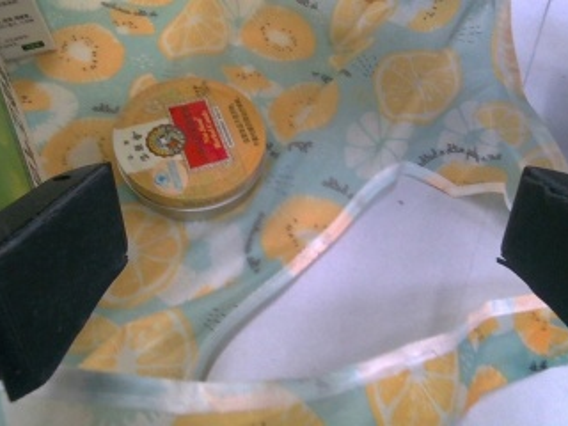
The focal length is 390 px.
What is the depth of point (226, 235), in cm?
17.9
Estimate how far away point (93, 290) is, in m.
0.073
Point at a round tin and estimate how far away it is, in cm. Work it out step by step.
Position in the image: (189, 144)
Edges: (114, 148), (265, 148)
Size in the image = 265 − 114 = 151 px
Real size ≈ 6.7 cm
Distance from the camera = focal length × real size ÷ size in the image = 390 × 6.7 ÷ 151 = 17.3 cm
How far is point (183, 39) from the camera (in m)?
0.228
